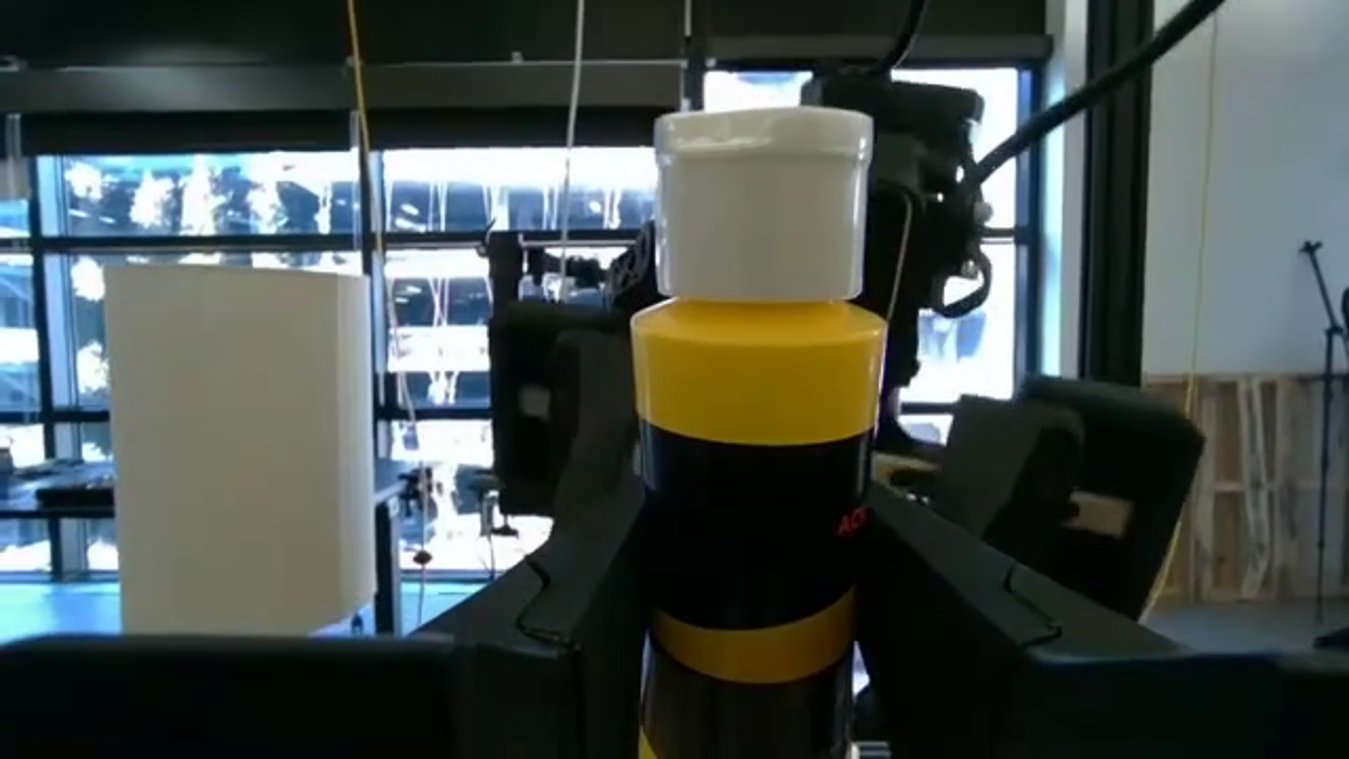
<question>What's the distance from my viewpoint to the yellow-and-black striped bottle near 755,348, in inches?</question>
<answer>Approximately 3.0 inches</answer>
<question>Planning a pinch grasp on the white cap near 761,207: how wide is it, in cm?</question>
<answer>Approximately 2.4 centimeters</answer>
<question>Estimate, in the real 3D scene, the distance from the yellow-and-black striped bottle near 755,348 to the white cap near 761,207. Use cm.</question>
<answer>Approximately 1.6 centimeters</answer>
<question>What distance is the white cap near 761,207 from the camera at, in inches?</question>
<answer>Approximately 3.0 inches</answer>
